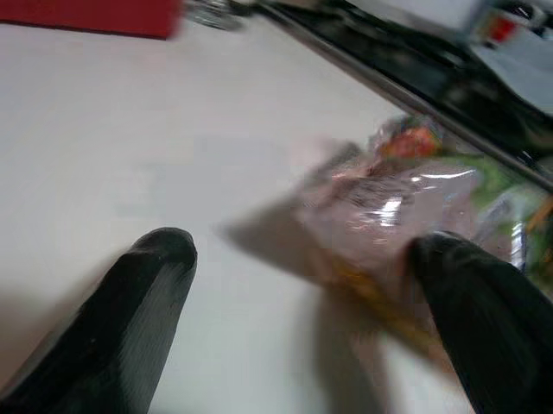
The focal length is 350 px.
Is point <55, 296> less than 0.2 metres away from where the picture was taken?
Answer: yes
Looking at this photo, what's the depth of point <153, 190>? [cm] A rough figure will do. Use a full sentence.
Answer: Point <153, 190> has a depth from the camera of 15 centimetres.
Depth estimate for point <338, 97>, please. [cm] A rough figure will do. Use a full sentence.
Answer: Relative to the camera, point <338, 97> sits at a depth of 28 centimetres.
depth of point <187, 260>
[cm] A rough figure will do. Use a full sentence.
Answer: The depth of point <187, 260> is 9 centimetres.
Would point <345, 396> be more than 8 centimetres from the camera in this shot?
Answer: yes
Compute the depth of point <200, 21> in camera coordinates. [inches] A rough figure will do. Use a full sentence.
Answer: The distance between the lens and point <200, 21> is 13 inches.
